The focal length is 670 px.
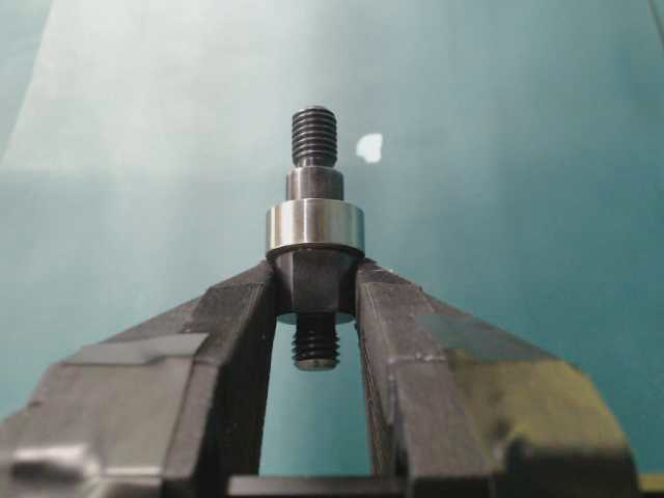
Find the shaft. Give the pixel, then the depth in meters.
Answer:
(313, 136), 0.165 meters

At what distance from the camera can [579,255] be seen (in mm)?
263

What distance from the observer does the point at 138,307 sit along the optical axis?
0.916 ft

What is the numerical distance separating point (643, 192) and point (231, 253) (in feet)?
0.551

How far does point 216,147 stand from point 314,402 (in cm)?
12.3

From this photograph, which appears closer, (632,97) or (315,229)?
(315,229)

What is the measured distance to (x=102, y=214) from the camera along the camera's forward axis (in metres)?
0.294

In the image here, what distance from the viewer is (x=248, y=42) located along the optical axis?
32.0 cm

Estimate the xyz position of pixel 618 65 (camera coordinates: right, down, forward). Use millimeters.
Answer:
(122, -81, 283)

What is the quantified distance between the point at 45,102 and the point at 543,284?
0.790ft

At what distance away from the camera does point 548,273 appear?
26.6 centimetres

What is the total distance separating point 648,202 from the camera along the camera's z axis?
0.864ft

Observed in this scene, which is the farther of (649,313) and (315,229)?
(649,313)

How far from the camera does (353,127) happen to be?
29.3 centimetres

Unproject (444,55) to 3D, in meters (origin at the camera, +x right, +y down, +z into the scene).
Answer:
(0.051, -0.090, 0.297)

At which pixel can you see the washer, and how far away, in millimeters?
(313, 229), 155 millimeters

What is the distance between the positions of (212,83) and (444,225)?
0.128 meters

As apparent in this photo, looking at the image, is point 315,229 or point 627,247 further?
point 627,247

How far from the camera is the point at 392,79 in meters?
0.299
